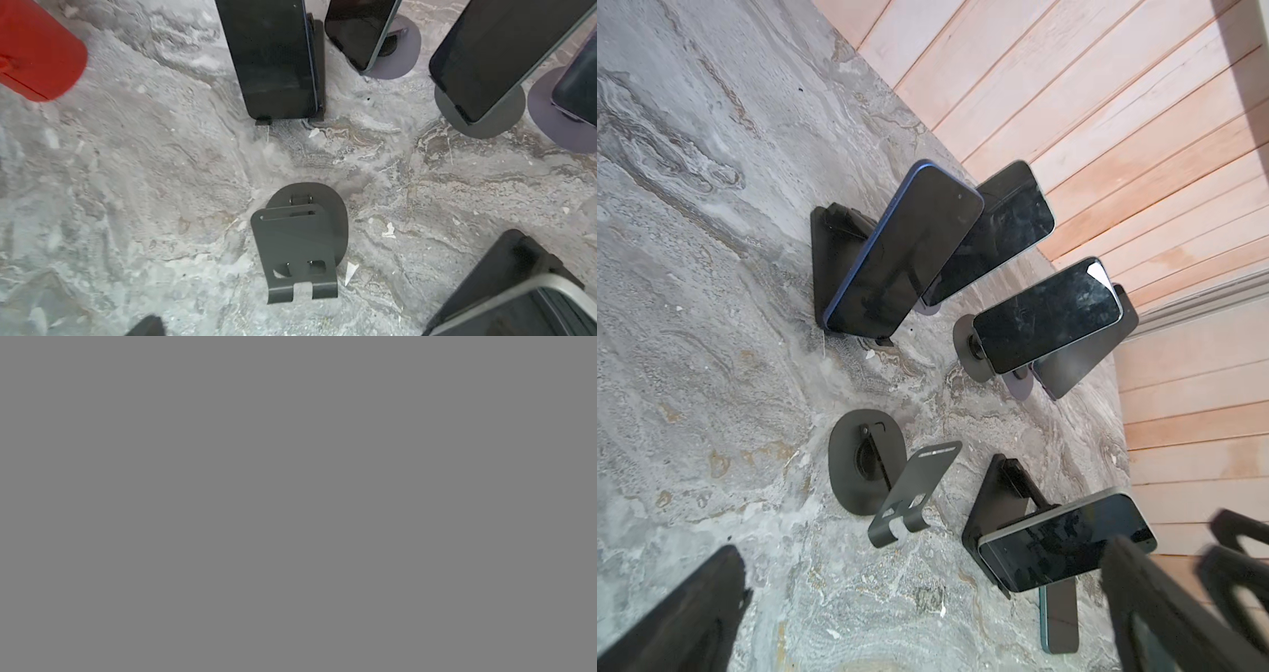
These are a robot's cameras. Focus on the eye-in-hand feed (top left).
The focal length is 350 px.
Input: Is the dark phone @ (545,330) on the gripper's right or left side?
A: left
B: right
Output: B
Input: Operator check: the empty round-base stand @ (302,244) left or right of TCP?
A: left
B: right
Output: A
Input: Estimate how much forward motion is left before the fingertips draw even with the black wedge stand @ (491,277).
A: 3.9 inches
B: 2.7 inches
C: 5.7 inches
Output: C
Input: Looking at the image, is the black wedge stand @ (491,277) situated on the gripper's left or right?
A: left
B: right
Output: B
